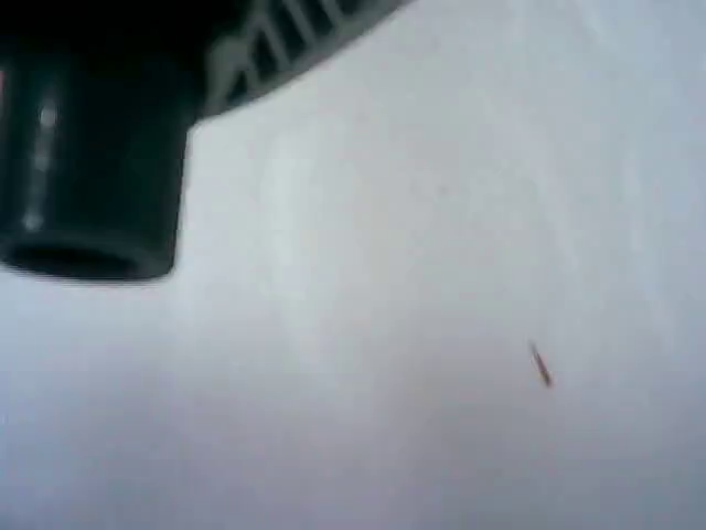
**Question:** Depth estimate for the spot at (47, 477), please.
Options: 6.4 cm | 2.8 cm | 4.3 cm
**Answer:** 6.4 cm

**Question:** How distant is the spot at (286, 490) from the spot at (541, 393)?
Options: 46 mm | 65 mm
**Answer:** 46 mm

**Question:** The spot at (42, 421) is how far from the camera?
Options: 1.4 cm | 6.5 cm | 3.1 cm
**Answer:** 6.5 cm

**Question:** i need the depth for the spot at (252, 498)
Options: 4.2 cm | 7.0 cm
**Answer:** 7.0 cm

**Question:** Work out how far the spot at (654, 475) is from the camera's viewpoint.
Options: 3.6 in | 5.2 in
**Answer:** 3.6 in

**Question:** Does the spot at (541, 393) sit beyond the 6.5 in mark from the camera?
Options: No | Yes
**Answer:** No

